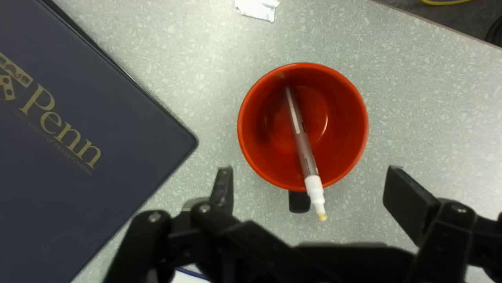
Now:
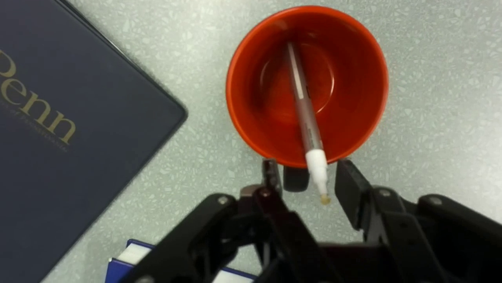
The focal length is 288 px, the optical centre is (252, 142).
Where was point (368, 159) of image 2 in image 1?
[357, 184]
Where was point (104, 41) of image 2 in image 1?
[130, 81]
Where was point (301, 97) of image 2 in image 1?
[298, 132]
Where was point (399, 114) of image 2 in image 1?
[382, 144]
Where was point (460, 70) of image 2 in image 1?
[432, 108]
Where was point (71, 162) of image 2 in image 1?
[95, 184]
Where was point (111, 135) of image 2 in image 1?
[131, 161]
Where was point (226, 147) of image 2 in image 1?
hidden
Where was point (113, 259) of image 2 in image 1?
hidden
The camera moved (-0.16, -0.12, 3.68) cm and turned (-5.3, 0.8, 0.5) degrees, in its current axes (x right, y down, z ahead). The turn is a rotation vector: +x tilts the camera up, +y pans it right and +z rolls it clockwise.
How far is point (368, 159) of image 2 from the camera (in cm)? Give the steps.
Same point in image 1: (357, 184)
Lens distortion: small
Without the rotation = (357, 184) rotated by (5.3, -0.8, -0.5) degrees = (352, 156)
Disparity in x = 352 − 368 = -16 px
Pixels from centre = 352 − 252 = 100 px
Depth = (focal length × move right − pixels from centre × move ahead) ÷ disparity = (288 × (-0.16) − 100 × 3.68) ÷ (-16) = (-46.08 − 368) ÷ (-16) = -414.08 ÷ (-16) = 25.9 cm
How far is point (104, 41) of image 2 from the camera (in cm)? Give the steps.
Same point in image 1: (130, 81)
Lens distortion: small
Without the rotation = (130, 81) rotated by (5.3, -0.8, -0.5) degrees = (122, 53)
Disparity in x = 122 − 104 = 18 px
Pixels from centre = 122 − 252 = -130 px
Depth = (focal length × move right − pixels from centre × move ahead) ÷ disparity = (288 × (-0.16) − (-130) × 3.68) ÷ 18 = (-46.08 − (-478.4)) ÷ 18 = 432.32 ÷ 18 = 24.0 cm
